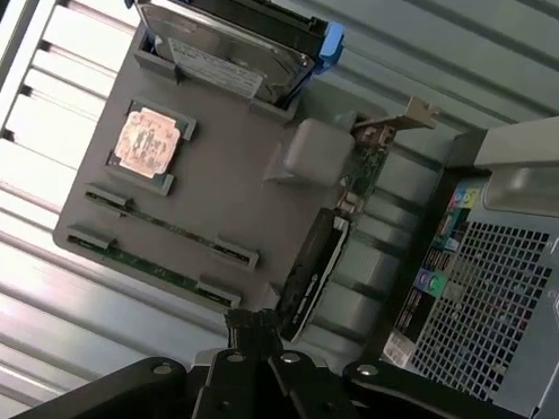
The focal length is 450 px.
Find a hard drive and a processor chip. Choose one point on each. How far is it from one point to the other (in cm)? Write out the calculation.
Hard drive: pixel (227, 37), depth: about 22.4 cm
Processor chip: pixel (149, 136), depth: about 34.7 cm
Offset in the image plane: about 6.8 cm
Depth offset = 34.7 - 22.4 = 12.3 cm
Total distance = sqrt(offset in the image plane^2 + depth offset^2) = sqrt(6.8^2 + 12.3^2) = 14.1 cm
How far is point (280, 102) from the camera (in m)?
0.323
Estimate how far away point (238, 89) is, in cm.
32.3
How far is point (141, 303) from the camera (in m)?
0.371
